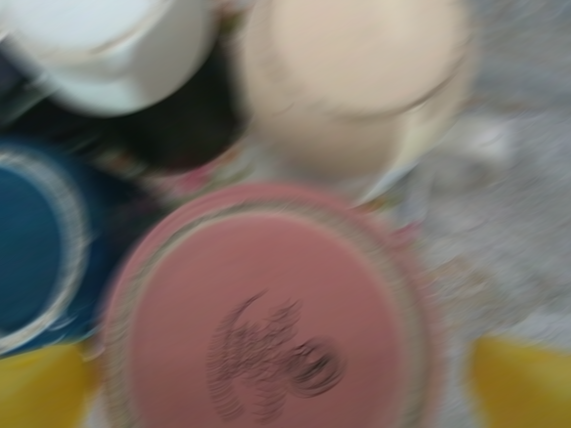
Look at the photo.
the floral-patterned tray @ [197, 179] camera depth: 21.5 cm
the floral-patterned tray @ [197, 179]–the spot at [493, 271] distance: 17.2 cm
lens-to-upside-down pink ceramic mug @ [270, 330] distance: 8.9 cm
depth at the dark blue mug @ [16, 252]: 12.8 cm
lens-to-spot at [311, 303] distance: 9.0 cm
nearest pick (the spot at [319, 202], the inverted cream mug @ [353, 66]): the spot at [319, 202]
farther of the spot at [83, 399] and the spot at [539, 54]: the spot at [539, 54]
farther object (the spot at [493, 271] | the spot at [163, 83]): the spot at [493, 271]
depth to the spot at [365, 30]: 12.2 cm
